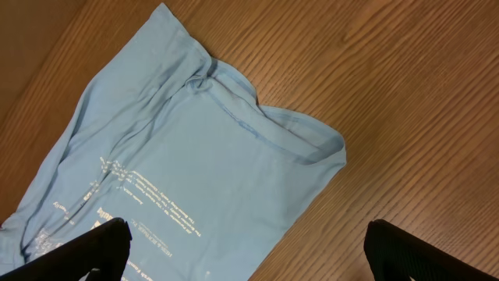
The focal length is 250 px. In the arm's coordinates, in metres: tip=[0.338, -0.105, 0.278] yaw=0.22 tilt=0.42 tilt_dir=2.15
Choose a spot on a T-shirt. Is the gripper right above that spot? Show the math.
T-shirt: at (182, 159)
Going straight down, the gripper lands at: (277, 156)
Offset right in the image ≈ -0.152 m
Offset up in the image ≈ -0.009 m
Image right, in the arm's axes = (cos(yaw), sin(yaw)) = (cos(0.22), sin(0.22)) = (0.976, 0.218)
Image up, in the arm's axes = (-sin(yaw), cos(yaw)) = (-0.218, 0.976)
Move = offset right * image right + offset up * image up = -0.152 * (0.976, 0.218) + (-0.009) * (-0.218, 0.976) = (-0.146, -0.042) m
Target = tip + move = (0.338, -0.105) + (-0.146, -0.042) = (0.192, -0.147) m
Length of the move = sqrt((-0.146)^2 + (-0.042)^2) = 0.152 m
Lined up (within 0.02 m)? 0.152 >= 0.02, so no
